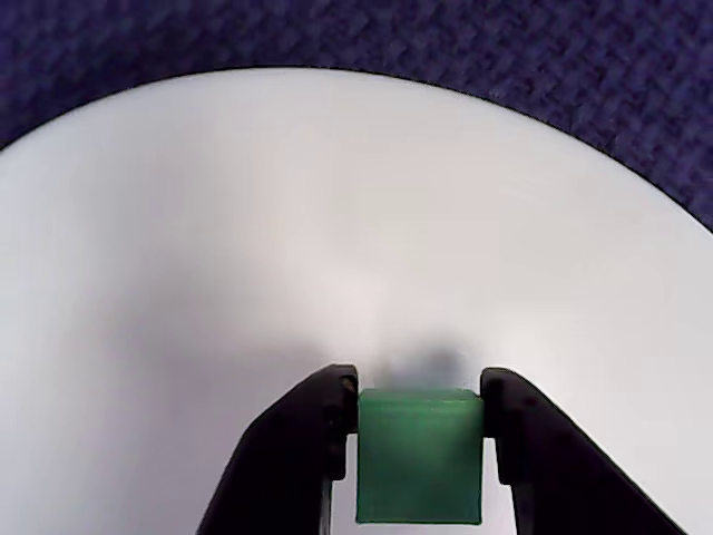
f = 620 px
Q: Looking at this photo, what's the depth of the small matte green cube @ (421, 455) in mm? Format: JSON
A: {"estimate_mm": 100}
Q: How far away does the spot at (222, 120) sit from the point where this was shot in mm? Format: JSON
A: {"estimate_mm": 108}
Q: Find the distance between the spot at (292, 333) and the camera. Report lengths in mm. Format: JSON
A: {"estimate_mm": 126}
